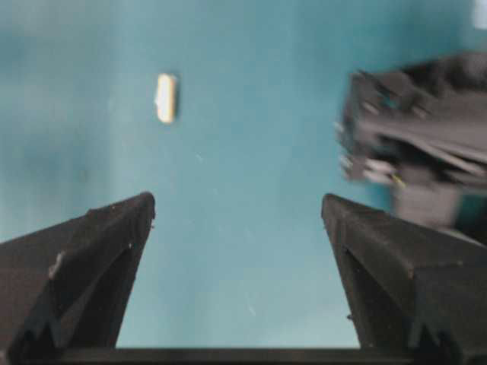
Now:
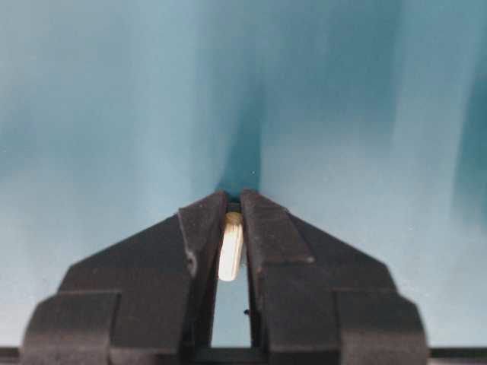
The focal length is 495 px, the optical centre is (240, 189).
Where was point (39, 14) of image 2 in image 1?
out of view
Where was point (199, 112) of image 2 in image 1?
[155, 15]
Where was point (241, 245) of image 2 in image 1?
[175, 100]
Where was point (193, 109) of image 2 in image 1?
[151, 13]
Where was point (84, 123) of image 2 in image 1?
[86, 17]
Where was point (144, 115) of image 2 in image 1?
[122, 14]
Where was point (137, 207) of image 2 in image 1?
[112, 75]
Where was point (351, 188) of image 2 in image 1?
[244, 69]
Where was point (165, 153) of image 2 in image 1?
[132, 39]
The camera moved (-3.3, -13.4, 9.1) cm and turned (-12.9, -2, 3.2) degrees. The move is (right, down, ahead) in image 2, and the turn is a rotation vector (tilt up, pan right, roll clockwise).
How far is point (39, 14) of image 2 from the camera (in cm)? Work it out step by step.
Match in image 1: out of view, so can't triangulate
Estimated depth ≈ 15.6 cm
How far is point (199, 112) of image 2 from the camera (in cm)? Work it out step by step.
Match in image 1: (155, 15)
Lens distortion: small
With the camera's turn undone = (155, 15) rotated by (12.9, 2, -3.2) degrees = (150, -116)
Disparity in y = -116 - 112 = -228 px
Pixels from centre = -116 - 189 = -305 px
Depth = (focal length · move down - pixels from centre · move ahead) / disparity = (495 · (-13.4) - (-305) · 9.1) / (-228) = (-6633 - (-2775.5)) / (-228) = -3857.5 / (-228) = 16.9 cm
